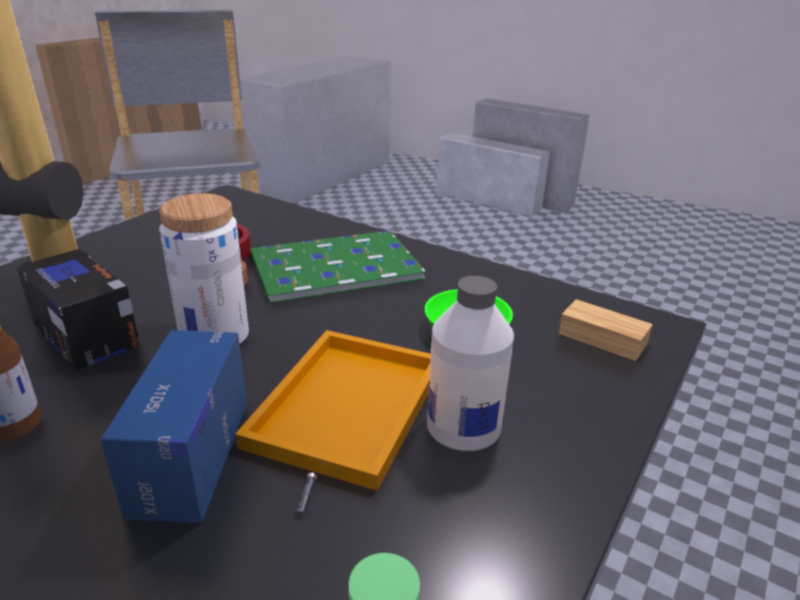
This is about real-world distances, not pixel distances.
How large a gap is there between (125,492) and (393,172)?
2979 mm

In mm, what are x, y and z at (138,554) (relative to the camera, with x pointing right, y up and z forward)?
(-178, -173, 426)

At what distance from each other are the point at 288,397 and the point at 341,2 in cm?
325.9

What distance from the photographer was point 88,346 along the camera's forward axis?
1.971 ft

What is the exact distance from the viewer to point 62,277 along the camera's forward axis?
0.617m

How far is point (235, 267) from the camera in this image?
603 millimetres

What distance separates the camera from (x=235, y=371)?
52.3cm

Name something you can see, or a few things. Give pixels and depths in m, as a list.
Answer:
- book [333, 265]: 0.787 m

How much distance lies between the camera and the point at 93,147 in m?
3.017

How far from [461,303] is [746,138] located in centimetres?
283.5

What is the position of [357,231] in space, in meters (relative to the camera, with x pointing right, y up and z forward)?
(-0.061, 0.099, 0.905)

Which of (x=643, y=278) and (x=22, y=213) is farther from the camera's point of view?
(x=643, y=278)

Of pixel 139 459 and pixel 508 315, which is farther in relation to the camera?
pixel 508 315

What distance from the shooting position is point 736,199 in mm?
2906

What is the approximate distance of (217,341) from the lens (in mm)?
514

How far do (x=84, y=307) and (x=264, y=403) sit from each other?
19.9cm

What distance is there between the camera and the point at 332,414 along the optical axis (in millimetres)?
551

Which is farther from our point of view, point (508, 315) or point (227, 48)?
point (227, 48)
